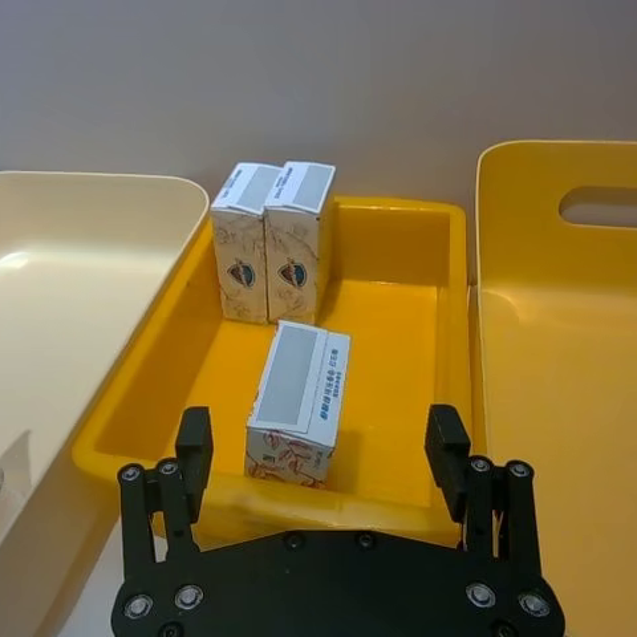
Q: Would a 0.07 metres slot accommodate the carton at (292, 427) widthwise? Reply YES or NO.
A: YES
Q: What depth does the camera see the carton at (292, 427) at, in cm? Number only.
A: 20.1
